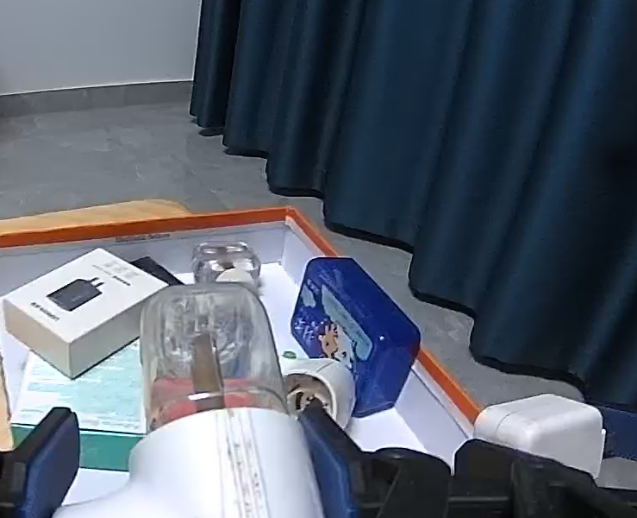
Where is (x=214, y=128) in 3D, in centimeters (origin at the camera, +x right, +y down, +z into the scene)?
(-28.1, -36.2, 173.7)

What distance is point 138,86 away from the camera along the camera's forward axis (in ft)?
5.802

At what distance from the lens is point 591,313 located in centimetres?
98.4

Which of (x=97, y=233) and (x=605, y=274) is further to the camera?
(x=605, y=274)

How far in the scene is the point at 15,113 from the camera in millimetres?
1605

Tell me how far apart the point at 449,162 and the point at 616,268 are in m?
0.344

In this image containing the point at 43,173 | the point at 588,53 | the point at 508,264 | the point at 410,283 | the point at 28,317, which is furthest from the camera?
the point at 43,173

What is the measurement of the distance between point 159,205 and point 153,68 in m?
1.377

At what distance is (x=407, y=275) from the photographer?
1.269 meters

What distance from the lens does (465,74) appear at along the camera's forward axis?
3.421 ft

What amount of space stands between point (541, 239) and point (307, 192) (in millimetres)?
668

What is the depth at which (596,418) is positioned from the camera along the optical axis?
0.174 meters

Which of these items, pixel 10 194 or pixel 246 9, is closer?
pixel 10 194

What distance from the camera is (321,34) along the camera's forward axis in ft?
4.234

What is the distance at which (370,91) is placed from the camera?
121.2 centimetres

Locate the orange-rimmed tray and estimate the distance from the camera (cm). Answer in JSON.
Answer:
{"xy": [397, 426], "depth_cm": 35.2}

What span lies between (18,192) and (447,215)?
888 mm

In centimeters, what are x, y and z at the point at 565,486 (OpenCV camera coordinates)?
(4.0, 3.4, 9.2)
